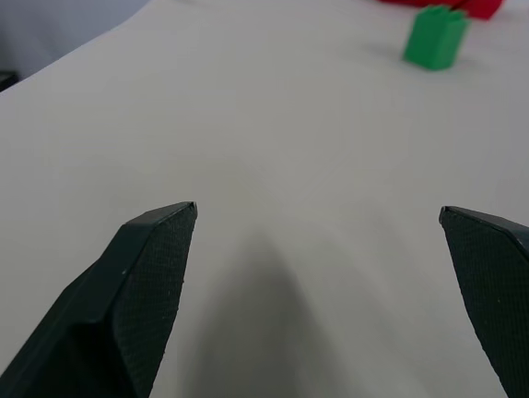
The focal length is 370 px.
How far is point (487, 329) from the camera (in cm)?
8.1
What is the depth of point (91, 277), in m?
0.062
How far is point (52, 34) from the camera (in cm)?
89.7
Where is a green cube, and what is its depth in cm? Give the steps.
Pixel: (439, 29)
Opposite edges: (424, 66), (448, 6)
Apparent span = sqrt((448 - 424)^2 + (66 - 6)^2) = 65 px
Physical span ≈ 4.6 cm
Depth = focal length * physical span / apparent span = 370 * 4.6 / 65 = 26.2 cm
